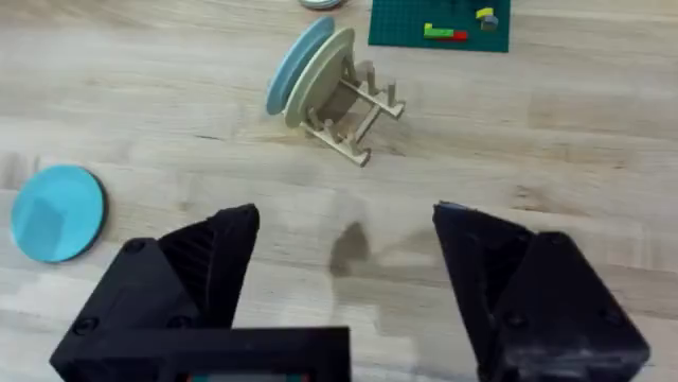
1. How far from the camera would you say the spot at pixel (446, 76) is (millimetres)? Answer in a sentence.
The depth of the spot at pixel (446, 76) is 446 mm.
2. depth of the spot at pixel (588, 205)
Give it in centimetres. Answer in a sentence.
The distance from the camera to the spot at pixel (588, 205) is 40.5 cm.
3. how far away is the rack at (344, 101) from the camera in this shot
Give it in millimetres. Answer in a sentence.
The rack at (344, 101) lies at roughly 452 mm from the camera.
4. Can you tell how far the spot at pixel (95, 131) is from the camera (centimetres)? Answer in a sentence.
Along the camera's viewing axis, the spot at pixel (95, 131) is 47.9 cm out.
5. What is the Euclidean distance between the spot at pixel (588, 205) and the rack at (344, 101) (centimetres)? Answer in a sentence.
Taking depth into account, the spot at pixel (588, 205) and the rack at (344, 101) are 28.5 cm apart.
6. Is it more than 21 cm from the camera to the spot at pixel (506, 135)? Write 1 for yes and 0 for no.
1
